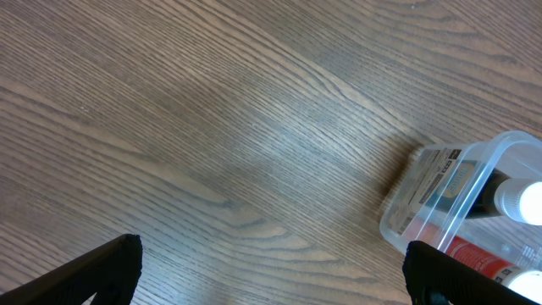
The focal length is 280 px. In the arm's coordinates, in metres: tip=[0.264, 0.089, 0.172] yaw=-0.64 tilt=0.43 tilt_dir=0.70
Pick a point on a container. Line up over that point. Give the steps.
Container: pixel (434, 198)
Where the gripper would land: (251, 179)
Error right in the picture ≈ 0.146 m
Error up in the picture ≈ -0.006 m
Picture right, in the arm's axes = (cos(yaw), sin(yaw)) = (cos(-0.64), sin(-0.64)) = (0.802, -0.597)
Picture up, in the arm's axes = (-sin(yaw), cos(yaw)) = (0.597, 0.802)
Move = error right × picture right + error up × picture up = 0.146 × (0.802, -0.597) + (-0.006) × (0.597, 0.802) = (0.114, -0.092) m
Target = tip + move = (0.264, 0.089) + (0.114, -0.092) = (0.378, -0.003) m
Length of the move = √(0.114² + (-0.092)²) = 0.146 m
Already lined up (within 0.02 m)? 0.146 ≥ 0.02, so no
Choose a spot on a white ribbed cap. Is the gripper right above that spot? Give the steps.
White ribbed cap: pixel (518, 194)
Where the gripper would land: (251, 179)
Error right in the picture ≈ 0.174 m
Error up in the picture ≈ 0.005 m (measured in the arm's xy plane; from this camera angle, the point appears below the landing spot)
Picture right, in the arm's axes = (cos(yaw), sin(yaw)) = (cos(-0.64), sin(-0.64)) = (0.802, -0.597)
Picture up, in the arm's axes = (-sin(yaw), cos(yaw)) = (0.597, 0.802)
Move = error right × picture right + error up × picture up = 0.174 × (0.802, -0.597) + 0.005 × (0.597, 0.802) = (0.143, -0.100) m
Target = tip + move = (0.264, 0.089) + (0.143, -0.100) = (0.407, -0.011) m
Length of the move = √(0.143² + (-0.100)²) = 0.174 m
Lined up (within 0.02 m)? 0.174 ≥ 0.02, so no
